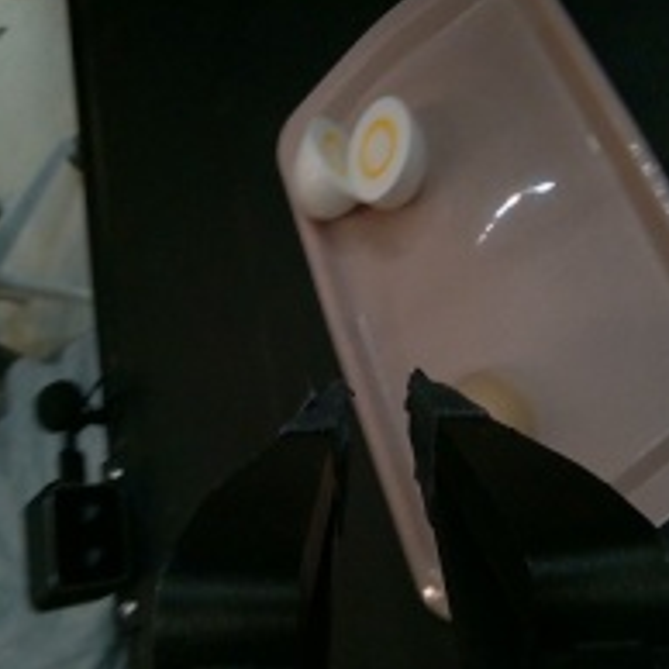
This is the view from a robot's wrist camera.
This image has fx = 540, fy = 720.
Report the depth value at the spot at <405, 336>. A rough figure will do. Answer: 27 centimetres
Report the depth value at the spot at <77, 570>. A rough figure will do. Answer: 28 centimetres
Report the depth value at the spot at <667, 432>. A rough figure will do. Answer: 21 centimetres
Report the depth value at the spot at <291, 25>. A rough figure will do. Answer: 35 centimetres
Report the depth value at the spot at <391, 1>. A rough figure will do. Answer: 32 centimetres
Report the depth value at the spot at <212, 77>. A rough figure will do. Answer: 37 centimetres
